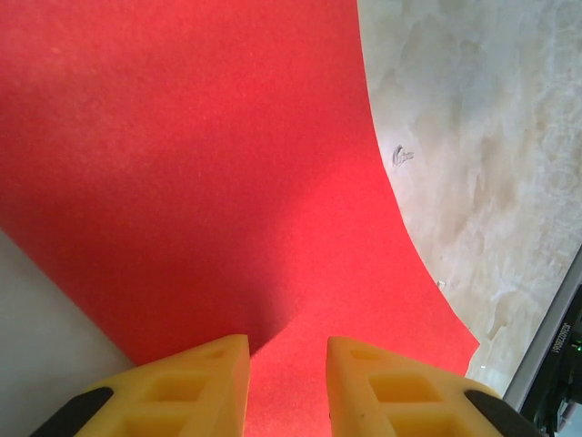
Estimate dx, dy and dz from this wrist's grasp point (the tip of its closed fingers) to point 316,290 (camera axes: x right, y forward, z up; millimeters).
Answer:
(9, 18, 13)

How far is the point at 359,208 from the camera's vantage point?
0.396 ft

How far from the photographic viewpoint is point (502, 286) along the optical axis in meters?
0.23

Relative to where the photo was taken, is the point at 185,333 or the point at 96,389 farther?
the point at 185,333

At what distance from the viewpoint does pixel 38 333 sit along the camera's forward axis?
6.5cm

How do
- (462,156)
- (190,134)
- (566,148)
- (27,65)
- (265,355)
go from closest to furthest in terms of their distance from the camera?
(27,65), (190,134), (265,355), (462,156), (566,148)

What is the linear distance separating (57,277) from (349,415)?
5.9 cm

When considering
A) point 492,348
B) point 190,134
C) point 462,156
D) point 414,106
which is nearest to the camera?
point 190,134

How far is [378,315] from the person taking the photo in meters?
0.14

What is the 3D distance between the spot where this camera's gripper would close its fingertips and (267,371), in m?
0.01

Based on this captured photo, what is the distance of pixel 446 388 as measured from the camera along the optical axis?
6.4 centimetres

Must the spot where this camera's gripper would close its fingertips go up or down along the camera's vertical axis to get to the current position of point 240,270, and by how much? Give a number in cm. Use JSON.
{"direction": "up", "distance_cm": 2.2}

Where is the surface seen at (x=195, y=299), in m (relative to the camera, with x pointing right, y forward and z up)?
(-0.021, 0.084, -0.018)

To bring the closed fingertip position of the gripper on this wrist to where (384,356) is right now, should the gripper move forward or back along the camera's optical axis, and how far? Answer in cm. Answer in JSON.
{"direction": "back", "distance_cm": 1.7}

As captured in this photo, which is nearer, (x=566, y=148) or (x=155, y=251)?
(x=155, y=251)

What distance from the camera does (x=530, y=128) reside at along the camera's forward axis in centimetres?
22.5

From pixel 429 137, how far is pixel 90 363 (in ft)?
0.45

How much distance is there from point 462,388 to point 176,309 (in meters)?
0.06

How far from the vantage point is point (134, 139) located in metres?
0.07

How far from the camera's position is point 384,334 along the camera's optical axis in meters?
0.14

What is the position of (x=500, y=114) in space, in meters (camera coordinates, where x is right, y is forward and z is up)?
(0.116, 0.191, 0.058)

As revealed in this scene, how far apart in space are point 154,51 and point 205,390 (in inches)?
2.58

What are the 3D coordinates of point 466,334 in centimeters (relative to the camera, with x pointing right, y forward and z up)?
(10.1, 19.7, -6.3)

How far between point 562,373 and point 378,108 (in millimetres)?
348

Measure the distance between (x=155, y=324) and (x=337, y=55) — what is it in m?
0.09

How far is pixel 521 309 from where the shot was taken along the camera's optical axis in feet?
0.86

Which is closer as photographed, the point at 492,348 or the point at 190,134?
the point at 190,134
